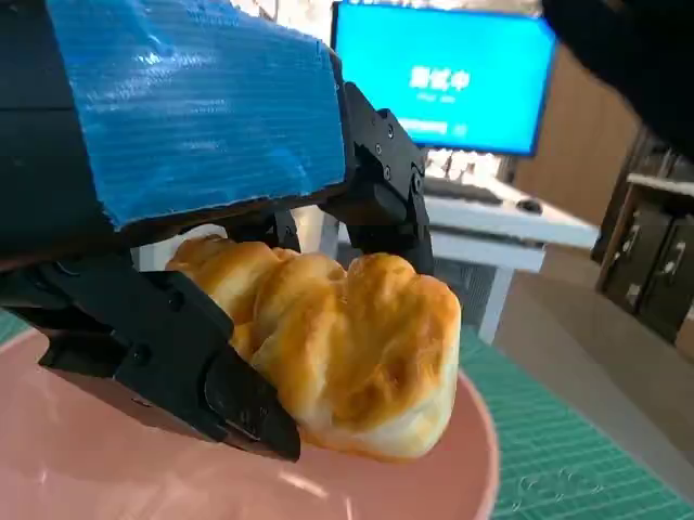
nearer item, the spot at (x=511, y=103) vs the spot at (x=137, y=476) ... the spot at (x=137, y=476)
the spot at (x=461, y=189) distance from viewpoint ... 1145 millimeters
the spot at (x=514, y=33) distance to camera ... 1044 millimeters
